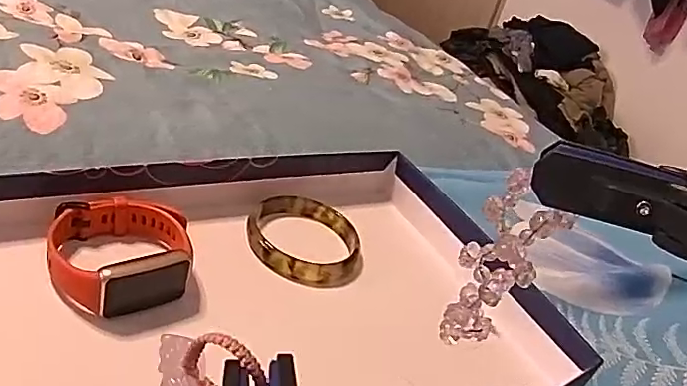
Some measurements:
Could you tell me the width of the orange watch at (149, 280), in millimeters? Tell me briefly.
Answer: The breadth of the orange watch at (149, 280) is about 62mm.
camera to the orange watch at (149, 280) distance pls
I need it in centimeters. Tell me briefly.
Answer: The range from the camera to the orange watch at (149, 280) is 25.3cm.
